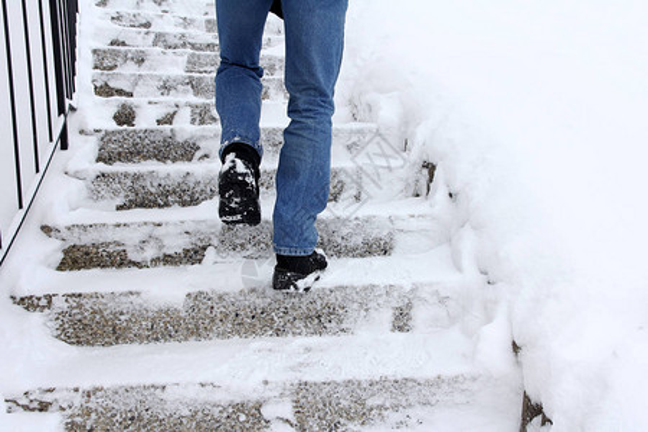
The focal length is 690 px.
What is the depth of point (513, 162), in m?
2.118
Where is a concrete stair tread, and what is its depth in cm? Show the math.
Position in the image: (239, 316)
Edges: (23, 307), (455, 307)
Size in pixels = 455 - 23 = 432 px
Physical size ≈ 122.1 cm
Distance = focal length · physical size / size in pixels = 690 · 122.1 / 432 = 195.0 cm
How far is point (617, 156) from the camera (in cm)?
208.4
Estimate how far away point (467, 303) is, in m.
1.994
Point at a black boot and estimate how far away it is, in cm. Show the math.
Position in the image: (239, 185)
Edges: (239, 143), (239, 223)
Size in pixels = 223 - 143 = 80 px
Physical size ≈ 21.8 cm
Distance = focal length · physical size / size in pixels = 690 · 21.8 / 80 = 188.0 cm
